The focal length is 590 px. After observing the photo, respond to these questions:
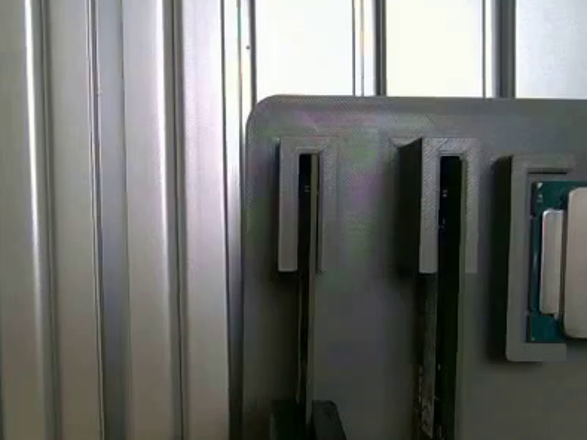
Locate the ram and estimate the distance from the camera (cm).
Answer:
(305, 292), 15.9 cm

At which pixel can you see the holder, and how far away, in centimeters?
(376, 336), 17.2 centimeters

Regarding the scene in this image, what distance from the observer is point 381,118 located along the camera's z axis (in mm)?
174

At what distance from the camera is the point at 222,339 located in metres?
0.18

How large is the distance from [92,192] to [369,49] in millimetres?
95

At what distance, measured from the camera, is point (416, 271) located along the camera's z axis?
15.5 centimetres

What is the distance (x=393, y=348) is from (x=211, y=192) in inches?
2.81

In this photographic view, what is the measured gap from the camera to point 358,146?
17.3cm

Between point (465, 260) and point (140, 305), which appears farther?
point (140, 305)

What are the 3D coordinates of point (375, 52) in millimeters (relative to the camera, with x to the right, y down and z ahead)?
(25, -51, 184)

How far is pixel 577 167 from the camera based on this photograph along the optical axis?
177 mm

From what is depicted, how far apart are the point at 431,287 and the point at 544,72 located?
0.08 meters

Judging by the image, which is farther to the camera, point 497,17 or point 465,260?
point 497,17

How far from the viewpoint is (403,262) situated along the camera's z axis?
172 millimetres

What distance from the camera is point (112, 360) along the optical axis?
17.6 cm

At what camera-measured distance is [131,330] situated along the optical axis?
0.577 feet

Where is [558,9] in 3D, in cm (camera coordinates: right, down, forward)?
(8.0, -6.4, 18.6)

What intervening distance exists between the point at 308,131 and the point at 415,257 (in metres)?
0.05
